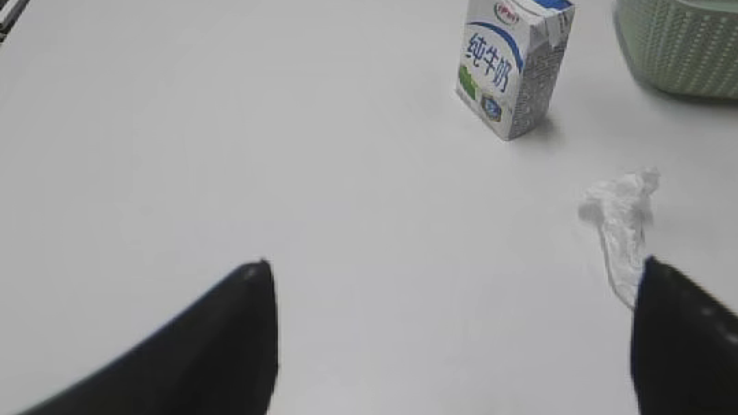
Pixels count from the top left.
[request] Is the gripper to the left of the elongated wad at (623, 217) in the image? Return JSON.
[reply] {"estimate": true}
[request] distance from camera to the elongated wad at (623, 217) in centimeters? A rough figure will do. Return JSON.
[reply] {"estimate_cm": 44}
